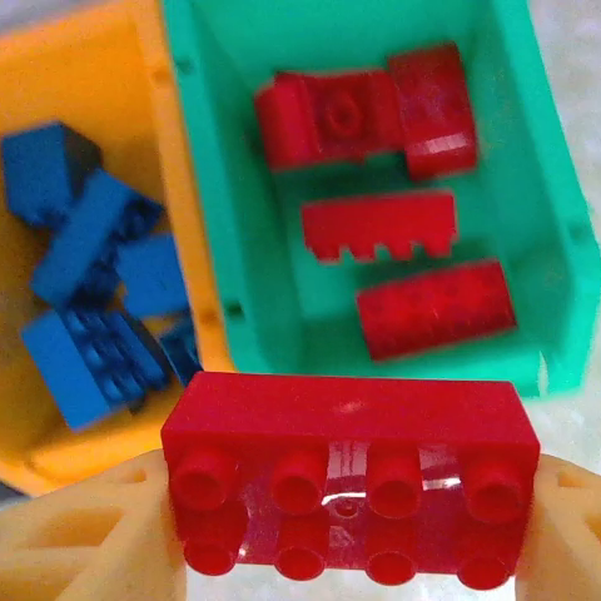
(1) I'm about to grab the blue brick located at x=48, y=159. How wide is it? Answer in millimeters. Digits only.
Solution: 45
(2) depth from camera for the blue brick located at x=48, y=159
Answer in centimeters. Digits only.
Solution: 22.6
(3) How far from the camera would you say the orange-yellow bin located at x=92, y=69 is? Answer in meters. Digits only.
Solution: 0.198
